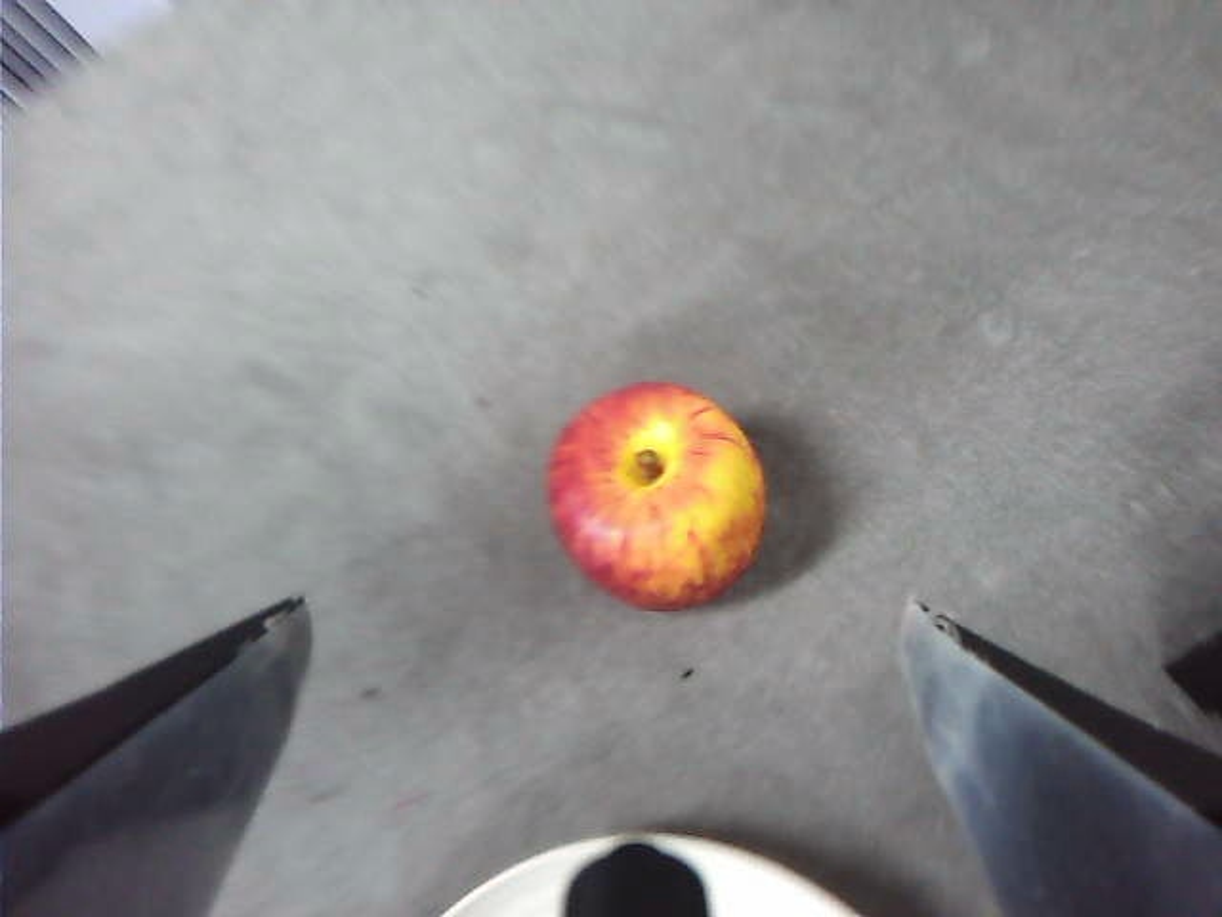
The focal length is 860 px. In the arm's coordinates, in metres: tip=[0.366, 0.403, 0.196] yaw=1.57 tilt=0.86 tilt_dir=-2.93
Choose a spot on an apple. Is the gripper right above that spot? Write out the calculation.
Apple: pixel (659, 493)
Spot straight below the gripper: (744, 762)
Gap right in the image ≈ -0.014 m
Gap up in the image ≈ 0.068 m
Image right, in the arm's axes = (cos(yaw), sin(yaw)) = (cos(1.57), sin(1.57)) = (0.001, 1.000)
Image up, in the arm's axes = (-sin(yaw), cos(yaw)) = (-1.000, 0.001)
Move = gap right × image right + gap up × image up = -0.014 × (0.001, 1.000) + 0.068 × (-1.000, 0.001) = (-0.068, -0.014) m
New position = tip + move = (0.366, 0.403) + (-0.068, -0.014) = (0.298, 0.389) m
Distance to move = √((-0.068)² + (-0.014)²) = 0.069 m
Lined up (within 0.02 m)? 0.069 ≥ 0.02, so no
